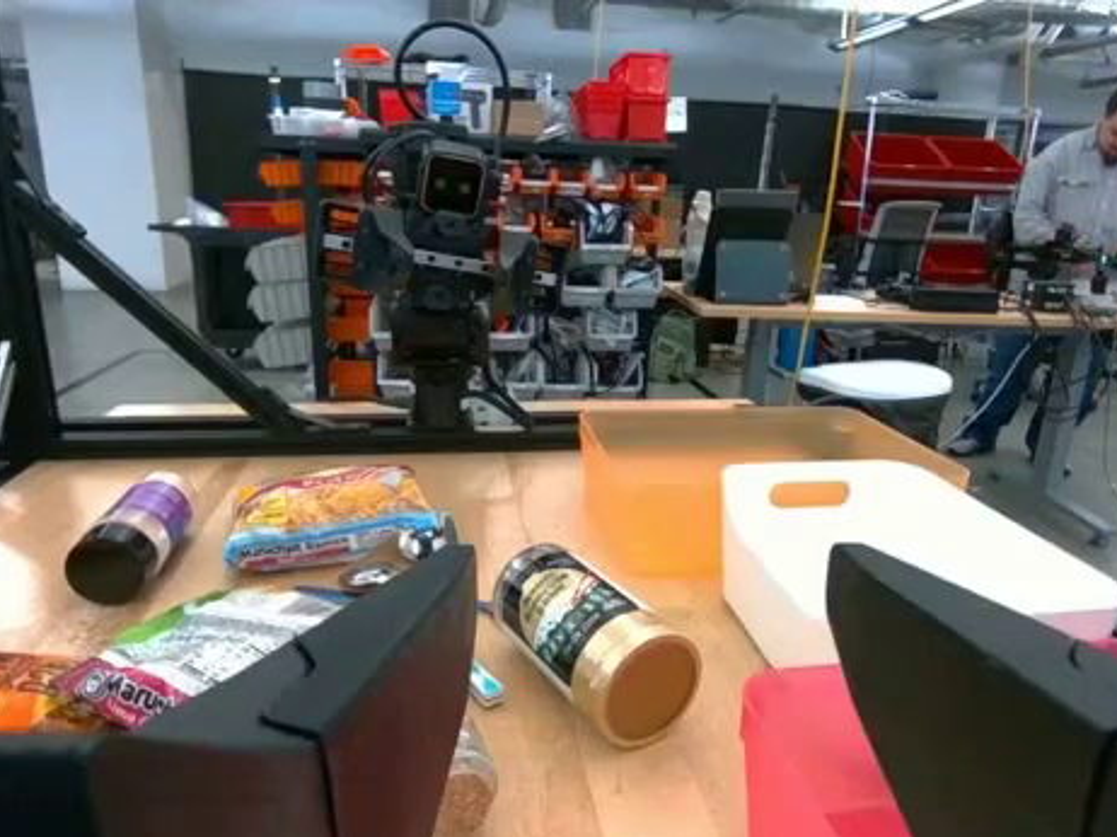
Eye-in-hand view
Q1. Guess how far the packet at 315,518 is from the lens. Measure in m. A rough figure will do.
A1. 0.51 m, roughly.

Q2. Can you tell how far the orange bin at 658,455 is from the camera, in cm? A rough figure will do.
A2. Close to 69 cm.

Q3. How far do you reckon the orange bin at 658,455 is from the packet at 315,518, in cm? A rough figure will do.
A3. Roughly 30 cm in a straight line.

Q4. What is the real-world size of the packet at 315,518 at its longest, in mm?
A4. I make the packet at 315,518 about 123 mm.

